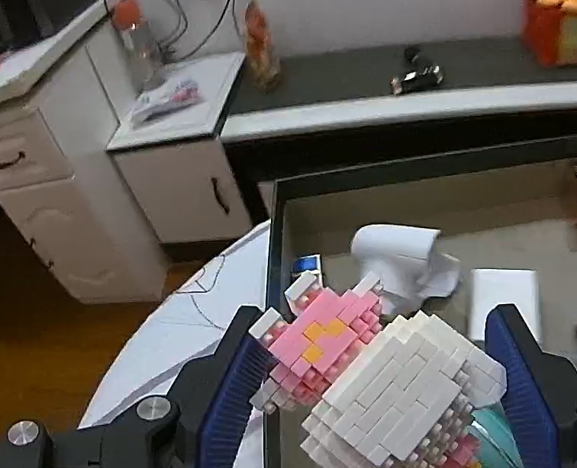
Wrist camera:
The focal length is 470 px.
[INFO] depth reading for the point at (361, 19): 116 cm
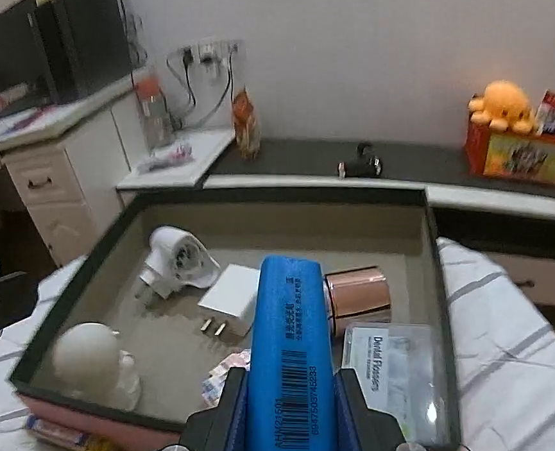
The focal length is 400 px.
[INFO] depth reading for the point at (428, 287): 27 cm
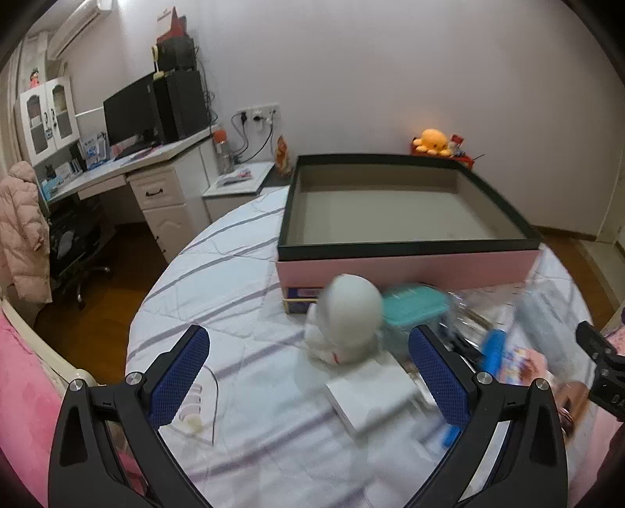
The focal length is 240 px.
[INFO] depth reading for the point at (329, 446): 12 cm
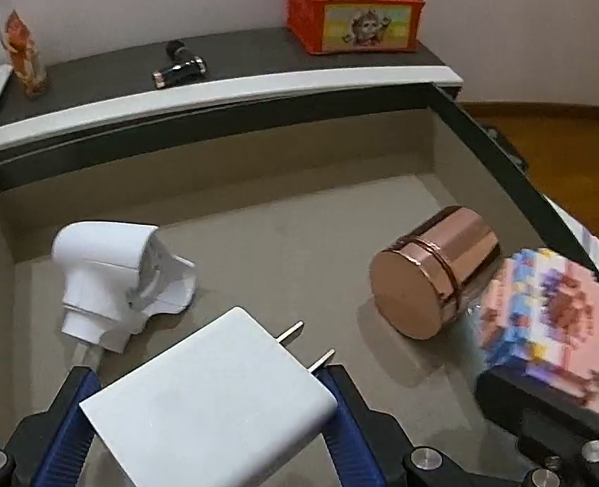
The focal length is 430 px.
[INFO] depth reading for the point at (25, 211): 20 cm
